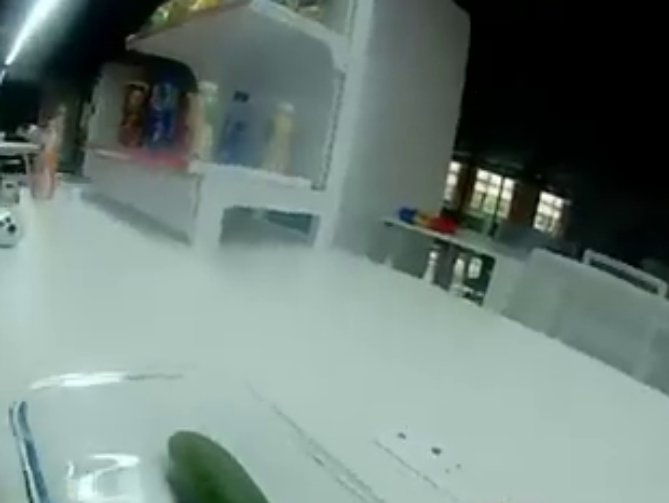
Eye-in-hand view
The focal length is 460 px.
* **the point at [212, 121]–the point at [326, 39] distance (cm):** 34
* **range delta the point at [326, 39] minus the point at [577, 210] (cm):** -227
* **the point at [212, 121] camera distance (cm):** 97
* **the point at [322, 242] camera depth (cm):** 117
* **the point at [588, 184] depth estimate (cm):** 322
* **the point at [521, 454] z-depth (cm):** 37
